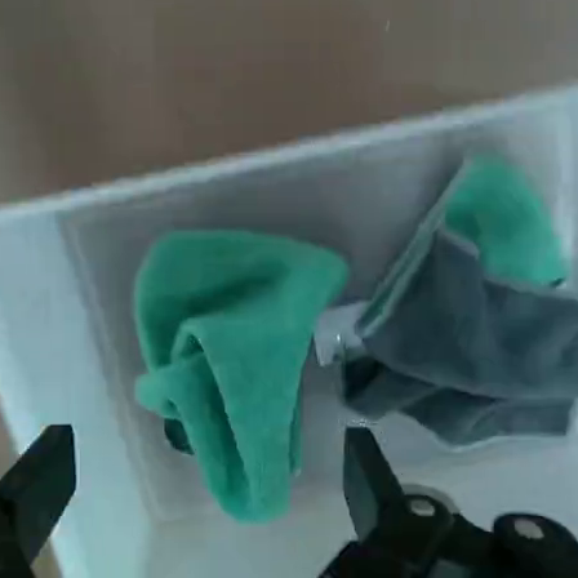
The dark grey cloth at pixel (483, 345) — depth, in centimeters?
26.1 centimetres from the camera.
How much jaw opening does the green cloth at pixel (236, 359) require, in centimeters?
Close to 8.7 centimetres.
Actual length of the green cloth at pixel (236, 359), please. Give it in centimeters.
I'd put the green cloth at pixel (236, 359) at 12.3 centimetres.
